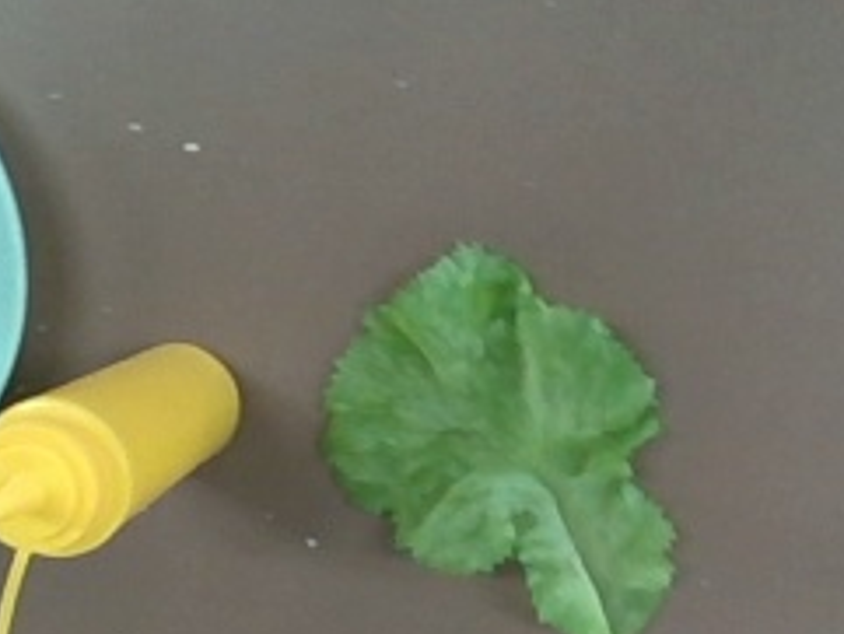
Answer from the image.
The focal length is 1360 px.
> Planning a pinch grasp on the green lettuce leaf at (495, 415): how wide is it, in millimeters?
142 mm, roughly.
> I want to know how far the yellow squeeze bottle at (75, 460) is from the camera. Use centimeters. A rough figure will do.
The depth is 38 cm.
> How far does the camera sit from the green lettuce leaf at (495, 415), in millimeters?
It's roughly 509 mm from the lens.
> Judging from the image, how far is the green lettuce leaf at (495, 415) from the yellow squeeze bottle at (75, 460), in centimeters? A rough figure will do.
Around 18 cm, point to point.
